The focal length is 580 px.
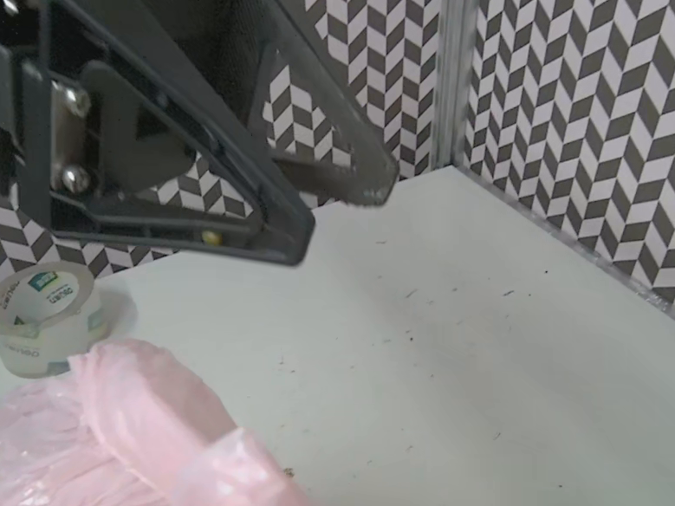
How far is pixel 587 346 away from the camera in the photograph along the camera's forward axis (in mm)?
520

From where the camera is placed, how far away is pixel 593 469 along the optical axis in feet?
1.360

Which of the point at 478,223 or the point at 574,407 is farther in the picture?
the point at 478,223

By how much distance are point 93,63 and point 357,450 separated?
0.343 metres

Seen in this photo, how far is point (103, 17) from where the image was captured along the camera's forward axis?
15.0 cm

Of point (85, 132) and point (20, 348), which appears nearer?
point (85, 132)

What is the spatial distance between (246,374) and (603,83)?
0.429 m

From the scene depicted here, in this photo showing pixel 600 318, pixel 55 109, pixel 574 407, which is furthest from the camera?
pixel 600 318

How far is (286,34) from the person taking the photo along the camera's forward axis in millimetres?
187

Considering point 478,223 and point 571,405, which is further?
point 478,223

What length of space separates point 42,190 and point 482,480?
0.351 meters

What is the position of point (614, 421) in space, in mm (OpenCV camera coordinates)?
(214, 126, 450)

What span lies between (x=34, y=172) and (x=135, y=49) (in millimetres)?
45

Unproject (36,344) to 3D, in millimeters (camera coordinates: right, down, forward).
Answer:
(-264, 78, 488)

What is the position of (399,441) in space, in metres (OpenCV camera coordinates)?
(0.048, 0.140, 0.437)

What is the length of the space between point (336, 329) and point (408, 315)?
0.234 feet

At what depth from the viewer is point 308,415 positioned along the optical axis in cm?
46.0

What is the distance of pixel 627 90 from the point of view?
1.926 feet

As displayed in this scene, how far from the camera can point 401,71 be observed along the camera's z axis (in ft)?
2.517

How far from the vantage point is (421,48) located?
76.9 centimetres

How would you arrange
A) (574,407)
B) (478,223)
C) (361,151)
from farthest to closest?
(478,223), (574,407), (361,151)

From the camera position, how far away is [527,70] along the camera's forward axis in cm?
69.7

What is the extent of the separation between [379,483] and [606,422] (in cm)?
18.6
